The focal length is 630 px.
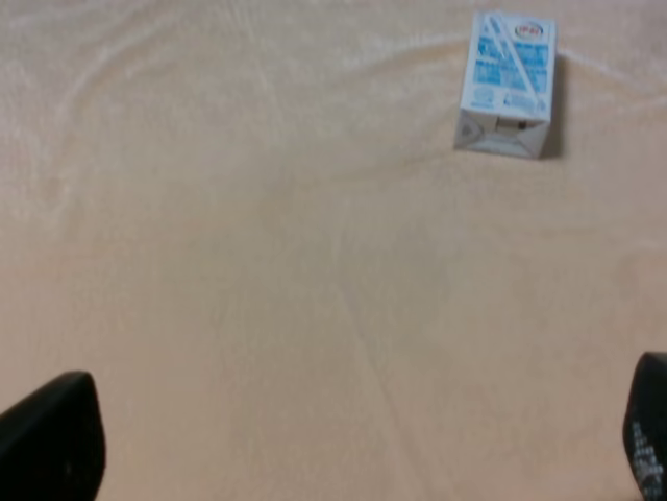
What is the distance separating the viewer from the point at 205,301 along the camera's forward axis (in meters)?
0.401

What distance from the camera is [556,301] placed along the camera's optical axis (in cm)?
40.2

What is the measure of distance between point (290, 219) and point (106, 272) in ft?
0.407

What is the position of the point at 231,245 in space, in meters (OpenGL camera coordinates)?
(-0.072, 0.006, -0.423)

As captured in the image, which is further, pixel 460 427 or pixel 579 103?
pixel 579 103

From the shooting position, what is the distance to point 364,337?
38.8 centimetres

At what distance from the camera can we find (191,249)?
1.381 ft

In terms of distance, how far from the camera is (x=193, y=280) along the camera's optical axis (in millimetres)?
409

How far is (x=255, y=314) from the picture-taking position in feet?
1.298

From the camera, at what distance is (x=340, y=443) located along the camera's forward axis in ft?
1.155

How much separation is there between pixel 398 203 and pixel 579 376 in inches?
6.39

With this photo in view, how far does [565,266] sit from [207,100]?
29.1cm

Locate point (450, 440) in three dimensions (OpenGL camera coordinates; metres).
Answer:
(0.062, -0.103, -0.352)

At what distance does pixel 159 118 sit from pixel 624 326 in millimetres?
357

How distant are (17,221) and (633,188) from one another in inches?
16.76

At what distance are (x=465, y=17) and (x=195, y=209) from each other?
0.919 feet

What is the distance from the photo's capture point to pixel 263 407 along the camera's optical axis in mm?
362

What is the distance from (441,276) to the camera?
41.2 centimetres

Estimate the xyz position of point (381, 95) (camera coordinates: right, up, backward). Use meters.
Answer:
(0.033, 0.124, -0.496)
